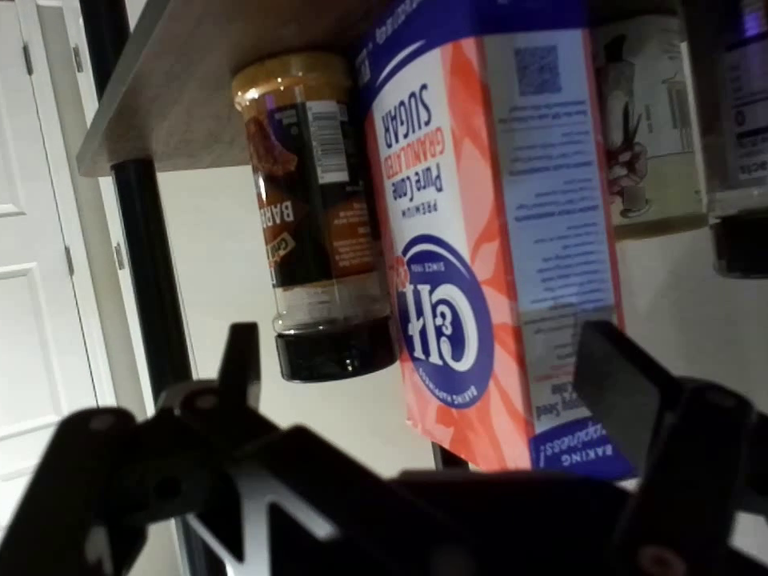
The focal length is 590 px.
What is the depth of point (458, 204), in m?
0.191
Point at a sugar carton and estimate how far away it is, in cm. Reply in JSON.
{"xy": [474, 66], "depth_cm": 17.9}
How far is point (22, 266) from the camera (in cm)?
212.2
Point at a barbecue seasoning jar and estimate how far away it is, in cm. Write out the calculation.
Location: (331, 322)
Edges: (287, 55), (343, 378)
Span in pixels = sqrt((343 - 287)^2 + (378 - 55)^2) = 328 px
Actual span ≈ 13.6 cm
Distance = focal length * actual span / span in pixels = 590 * 13.6 / 328 = 24.5 cm
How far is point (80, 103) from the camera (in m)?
2.231
